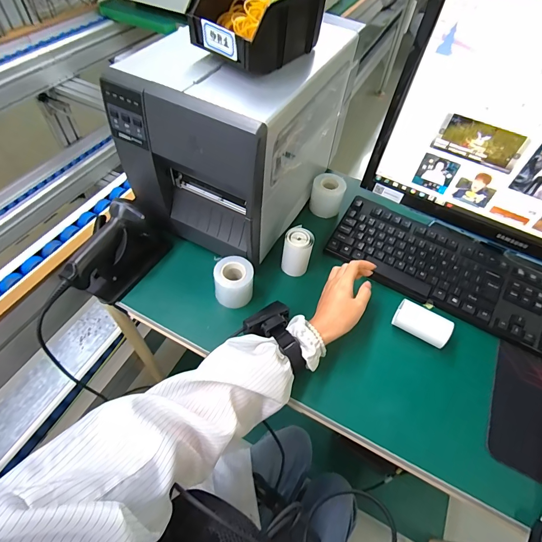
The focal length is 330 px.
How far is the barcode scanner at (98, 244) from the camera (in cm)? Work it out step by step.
Endpoints: (136, 207), (76, 288)
Actual span ~ 15.2 cm
Span in the image = sqrt((136 - 76)**2 + (288 - 207)**2) = 101 px
Distance from the camera = focal length * actual span / span in the image = 330 * 15.2 / 101 = 49.7 cm
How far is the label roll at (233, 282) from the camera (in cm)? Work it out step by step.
Endpoints: (233, 255), (233, 308)
Actual span ~ 8.4 cm
Span in the image = 308 - 255 = 53 px
Distance from the camera = focal length * actual span / span in the image = 330 * 8.4 / 53 = 52.3 cm
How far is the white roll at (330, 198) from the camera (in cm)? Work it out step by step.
Endpoints: (327, 172), (327, 218)
Actual span ~ 9.3 cm
Span in the image = 218 - 172 = 46 px
Distance from the camera = focal length * actual span / span in the image = 330 * 9.3 / 46 = 66.7 cm
